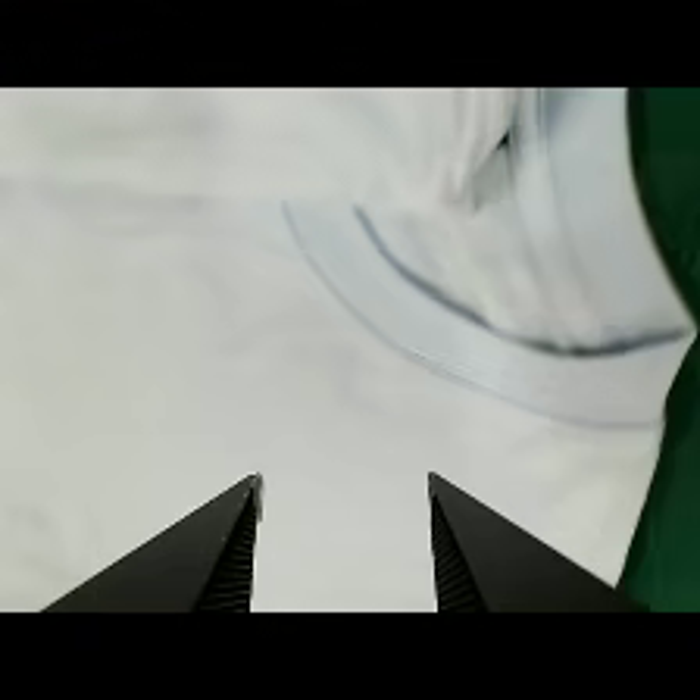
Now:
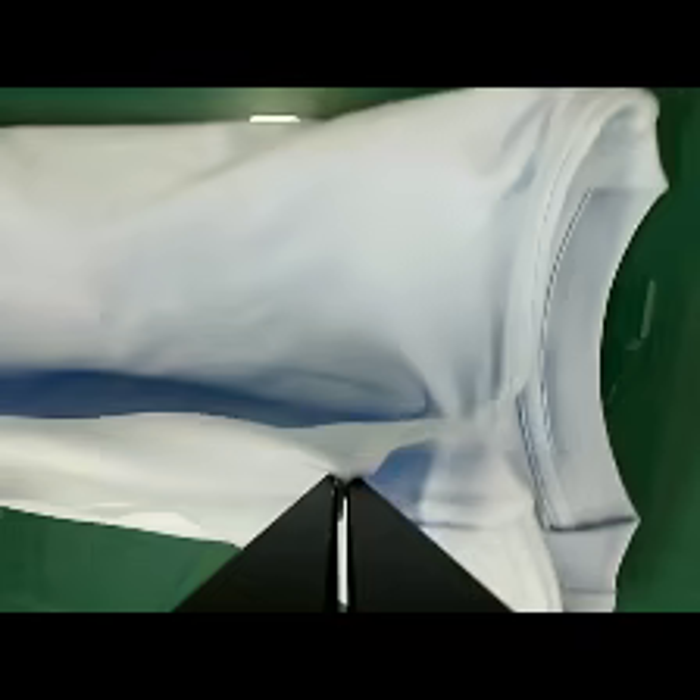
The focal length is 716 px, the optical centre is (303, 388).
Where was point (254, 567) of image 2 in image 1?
on the gripper
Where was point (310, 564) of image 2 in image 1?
on the gripper
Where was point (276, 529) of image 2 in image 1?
on the gripper
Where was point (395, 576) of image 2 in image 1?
on the gripper
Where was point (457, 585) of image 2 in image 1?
on the gripper
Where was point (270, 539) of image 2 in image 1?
on the gripper
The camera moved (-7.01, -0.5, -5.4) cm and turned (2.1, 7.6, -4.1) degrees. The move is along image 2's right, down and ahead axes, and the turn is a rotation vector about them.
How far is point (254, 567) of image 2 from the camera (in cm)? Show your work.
In image 1: it moves with the camera, so can't triangulate
Depth: about 11.8 cm
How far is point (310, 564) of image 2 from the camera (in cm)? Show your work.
In image 1: it moves with the camera, so can't triangulate
Depth: about 11.9 cm
